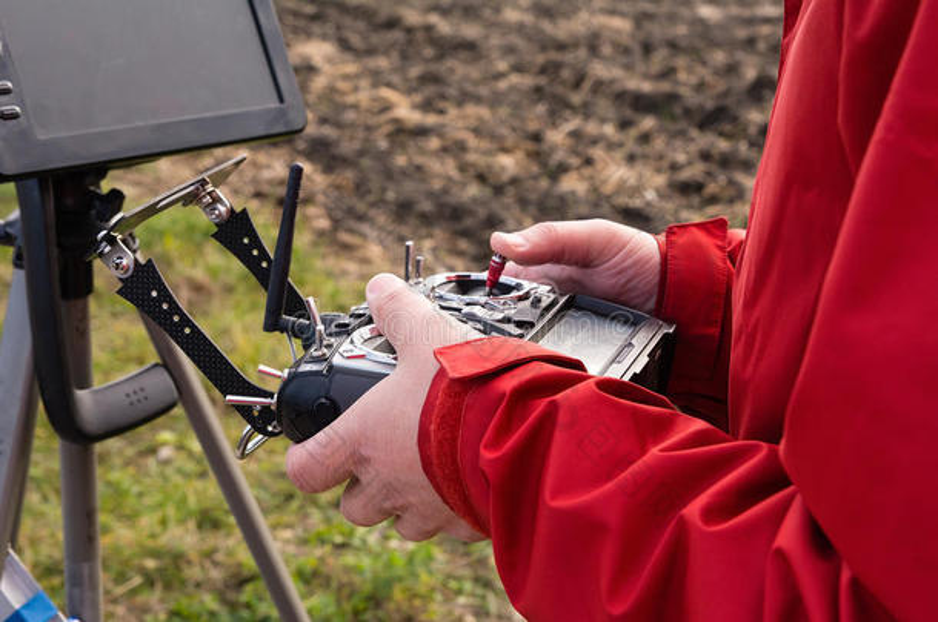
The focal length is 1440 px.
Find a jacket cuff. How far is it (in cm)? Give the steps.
Location: (454, 409)
Edge pixels: (434, 489), (500, 337)
Apparent span = √((500 − 434)² + (489 − 337)²) = 166 px
Real span ≈ 10.0 cm
Distance = focal length × real span / apparent span = 1440 × 10.0 / 166 = 86.7 cm
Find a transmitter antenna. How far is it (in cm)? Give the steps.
Location: (283, 254)
Edge pixels: (271, 332), (296, 163)
Apparent span = √((296 − 271)² + (332 − 163)²) = 171 px
Real span ≈ 11.2 cm
Distance = focal length × real span / apparent span = 1440 × 11.2 / 171 = 94.3 cm
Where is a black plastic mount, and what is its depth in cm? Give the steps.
Location: (51, 326)
Edge pixels: (39, 178), (106, 436)
Apparent span = √((106 − 39)² + (436 − 178)²) = 267 px
Real span ≈ 20.7 cm
Distance = focal length × real span / apparent span = 1440 × 20.7 / 267 = 111.6 cm
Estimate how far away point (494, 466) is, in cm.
83.5
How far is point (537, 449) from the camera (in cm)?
84.1
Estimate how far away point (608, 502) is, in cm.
80.4
